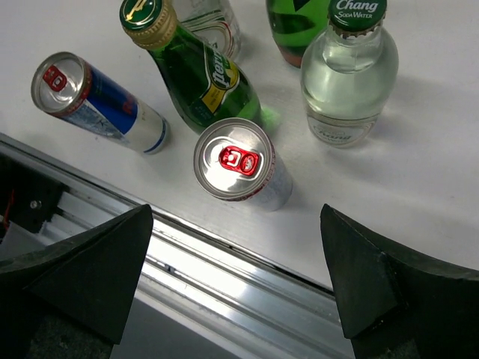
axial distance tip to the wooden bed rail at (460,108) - Wooden bed rail not found.
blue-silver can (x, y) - (97,101)
